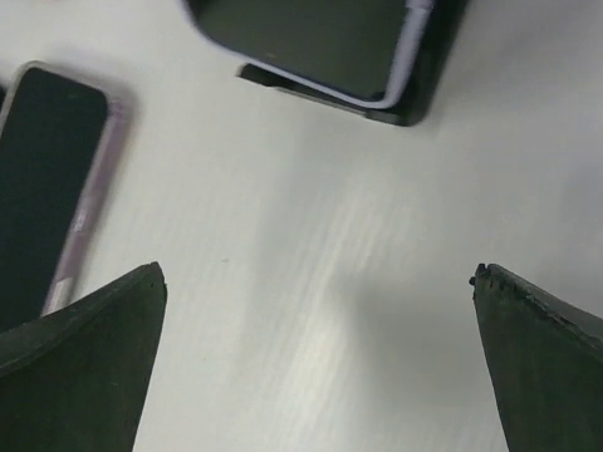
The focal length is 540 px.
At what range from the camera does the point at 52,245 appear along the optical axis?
0.830 feet

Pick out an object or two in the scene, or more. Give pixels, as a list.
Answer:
- black wedge stand [441, 11]

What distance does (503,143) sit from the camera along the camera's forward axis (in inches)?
7.05

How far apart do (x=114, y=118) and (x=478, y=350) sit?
180mm

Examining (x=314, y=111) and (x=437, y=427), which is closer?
(x=437, y=427)

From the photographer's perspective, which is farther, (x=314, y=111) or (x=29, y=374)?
(x=314, y=111)

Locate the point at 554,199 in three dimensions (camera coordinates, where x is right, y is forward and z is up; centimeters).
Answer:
(8.2, 17.1, 0.9)

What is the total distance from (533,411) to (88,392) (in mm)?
86

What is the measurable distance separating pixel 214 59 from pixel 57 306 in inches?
5.20

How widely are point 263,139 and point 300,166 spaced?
0.021 m

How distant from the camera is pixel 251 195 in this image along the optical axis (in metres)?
0.220

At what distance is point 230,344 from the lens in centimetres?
21.8

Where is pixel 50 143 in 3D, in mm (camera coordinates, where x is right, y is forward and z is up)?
(-118, 259, 39)

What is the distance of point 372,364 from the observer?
19.2cm

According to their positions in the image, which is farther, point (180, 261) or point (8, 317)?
point (8, 317)

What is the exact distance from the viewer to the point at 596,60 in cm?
16.9

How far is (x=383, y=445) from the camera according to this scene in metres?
0.188

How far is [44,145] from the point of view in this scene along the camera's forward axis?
0.261 m
